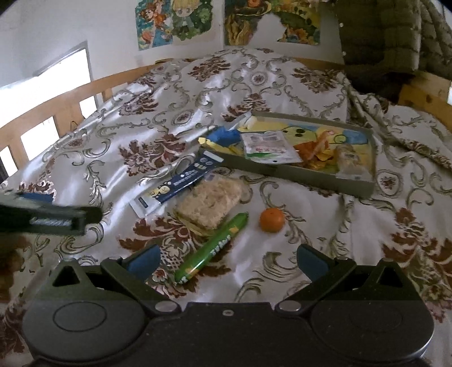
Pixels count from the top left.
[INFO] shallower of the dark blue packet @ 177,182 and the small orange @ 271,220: The small orange
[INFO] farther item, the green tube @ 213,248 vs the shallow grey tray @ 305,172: The shallow grey tray
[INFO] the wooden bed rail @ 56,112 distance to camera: 46.0 cm
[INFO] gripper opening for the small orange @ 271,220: 3.8 cm
